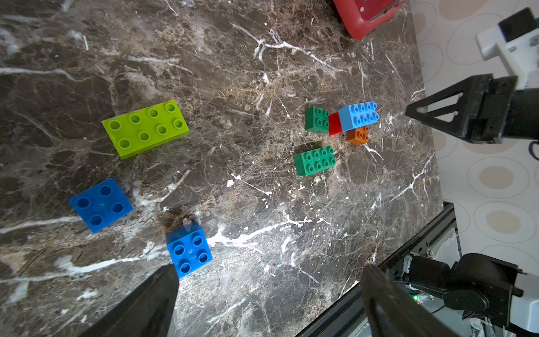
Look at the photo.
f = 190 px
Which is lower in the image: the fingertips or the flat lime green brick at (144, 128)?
The fingertips
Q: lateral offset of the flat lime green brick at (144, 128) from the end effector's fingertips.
Left 11.3 cm
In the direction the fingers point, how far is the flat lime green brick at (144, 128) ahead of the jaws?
About 11.0 cm
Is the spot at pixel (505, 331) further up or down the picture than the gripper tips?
Down
